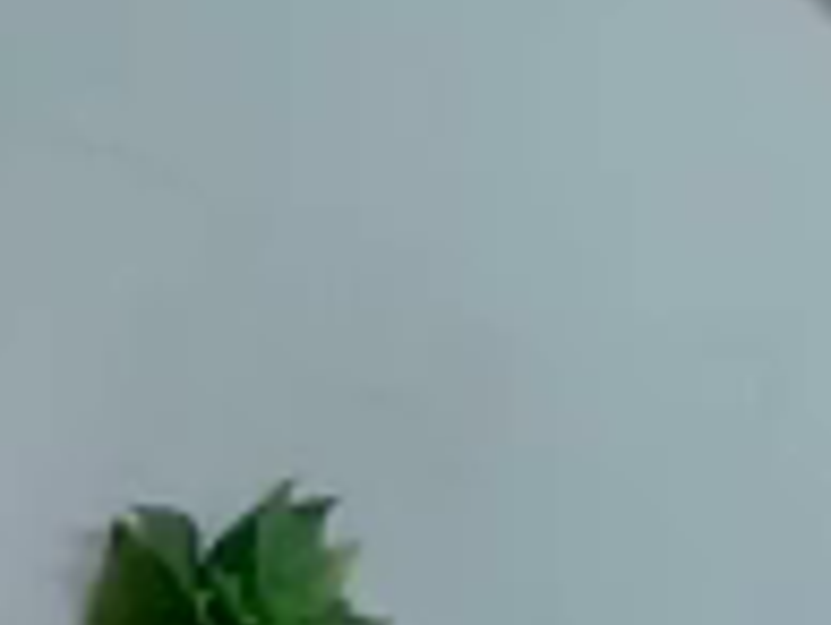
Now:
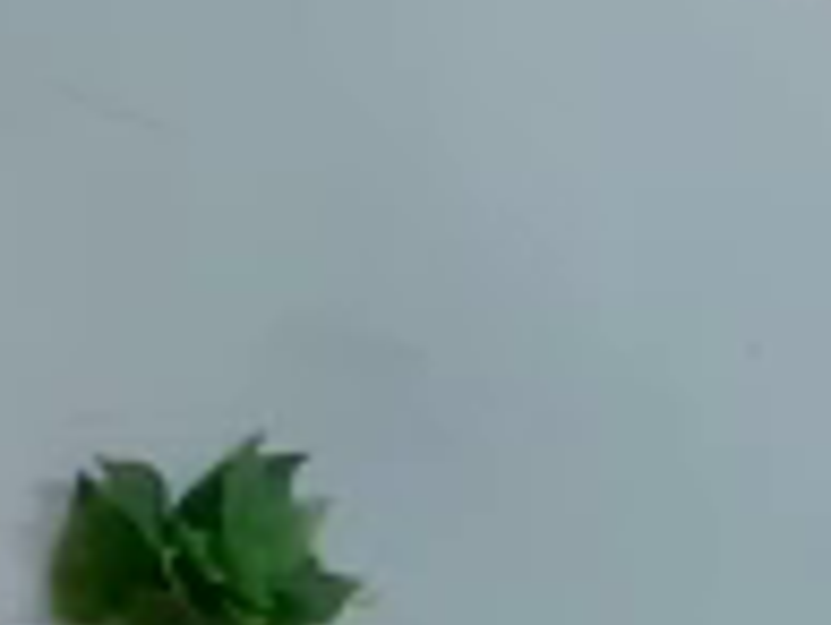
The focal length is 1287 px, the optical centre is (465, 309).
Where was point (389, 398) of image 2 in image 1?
[414, 445]
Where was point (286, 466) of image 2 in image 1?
[317, 511]
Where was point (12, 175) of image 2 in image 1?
[50, 232]
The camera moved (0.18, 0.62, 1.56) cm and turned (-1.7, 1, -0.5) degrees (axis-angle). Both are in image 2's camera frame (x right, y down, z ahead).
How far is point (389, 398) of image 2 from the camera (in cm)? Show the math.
Match in image 1: (414, 445)
Lens distortion: small
Corrected for the turn = (414, 445) rotated by (1.7, -1, 0.5) degrees = (391, 406)
Shift in y = 406 - 398 = 8 px, too small to triangulate
Estimated depth ~ 75.5 cm
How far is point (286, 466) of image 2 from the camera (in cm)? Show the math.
Match in image 1: (317, 511)
Lens distortion: small
Corrected for the turn = (317, 511) rotated by (1.7, -1, 0.5) degrees = (293, 471)
Shift in x = 293 - 286 = 7 px, too small to triangulate
Estimated depth ~ 71.6 cm
